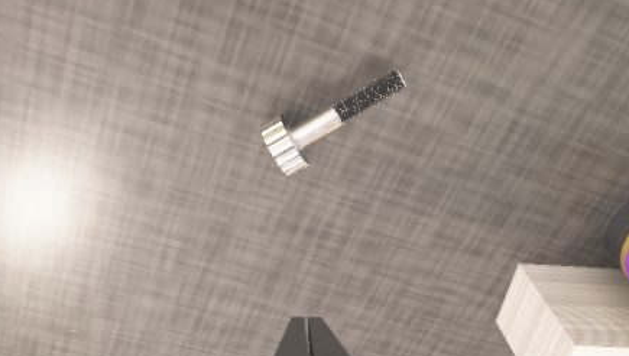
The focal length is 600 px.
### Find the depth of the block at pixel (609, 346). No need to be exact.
That's 26 cm.

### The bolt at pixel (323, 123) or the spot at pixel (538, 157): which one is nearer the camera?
The bolt at pixel (323, 123), it seems.

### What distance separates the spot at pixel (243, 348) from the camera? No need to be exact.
Estimated at 31 cm.

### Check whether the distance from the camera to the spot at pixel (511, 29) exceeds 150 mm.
Yes

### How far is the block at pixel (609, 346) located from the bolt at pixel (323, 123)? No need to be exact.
Roughly 15 cm.

